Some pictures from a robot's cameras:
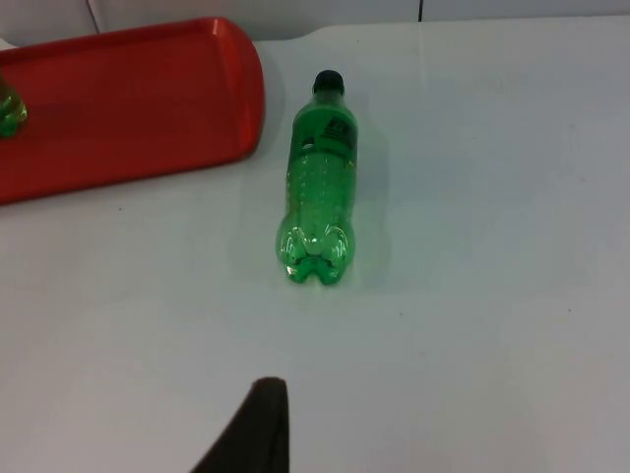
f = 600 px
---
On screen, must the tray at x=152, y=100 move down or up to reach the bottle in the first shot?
down
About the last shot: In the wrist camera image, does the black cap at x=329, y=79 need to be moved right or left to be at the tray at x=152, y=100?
left
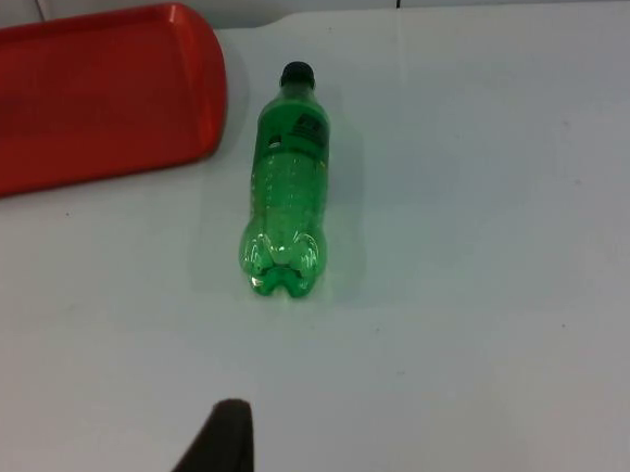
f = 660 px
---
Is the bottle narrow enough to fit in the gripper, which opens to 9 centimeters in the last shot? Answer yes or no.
Yes
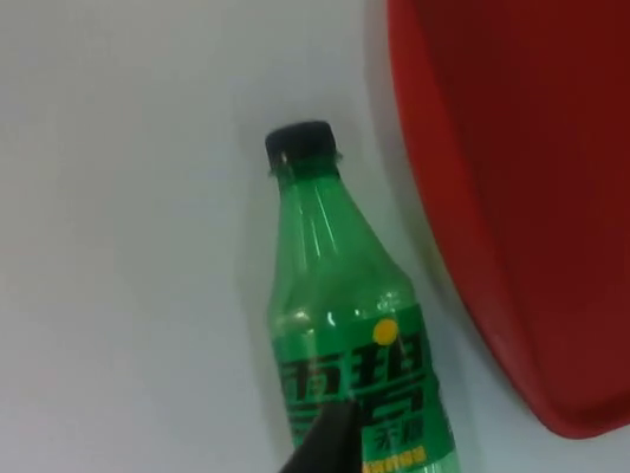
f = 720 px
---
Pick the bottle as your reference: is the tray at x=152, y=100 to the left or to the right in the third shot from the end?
left
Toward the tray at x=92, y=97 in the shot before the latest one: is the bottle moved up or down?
up
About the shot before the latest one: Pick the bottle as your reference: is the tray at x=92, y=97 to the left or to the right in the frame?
left
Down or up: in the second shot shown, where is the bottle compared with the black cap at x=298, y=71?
down
